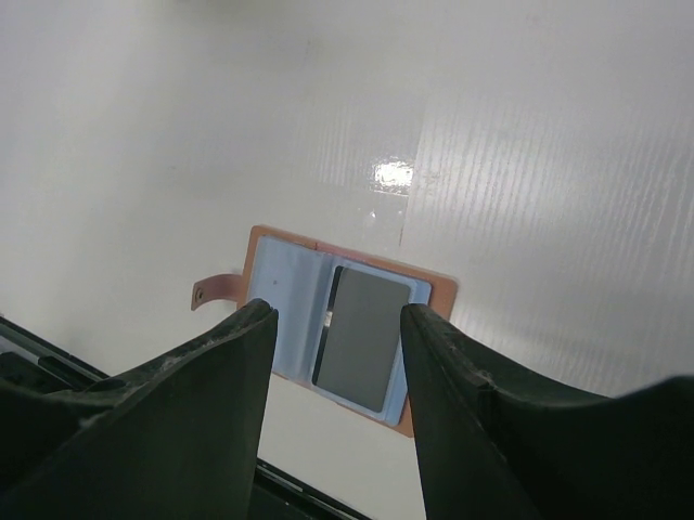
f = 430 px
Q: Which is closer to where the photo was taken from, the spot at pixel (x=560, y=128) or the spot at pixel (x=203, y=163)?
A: The spot at pixel (x=560, y=128), I think.
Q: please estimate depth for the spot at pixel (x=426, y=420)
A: Maybe 10.6 centimetres.
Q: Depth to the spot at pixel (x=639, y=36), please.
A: 21.5 centimetres.
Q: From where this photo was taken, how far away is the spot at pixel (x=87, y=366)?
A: Depth: 42.9 centimetres.
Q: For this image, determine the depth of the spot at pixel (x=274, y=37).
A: Around 31.8 centimetres.
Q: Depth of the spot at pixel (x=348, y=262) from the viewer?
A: Close to 28.6 centimetres.
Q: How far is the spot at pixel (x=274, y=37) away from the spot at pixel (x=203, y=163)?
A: That's roughly 11.4 centimetres.
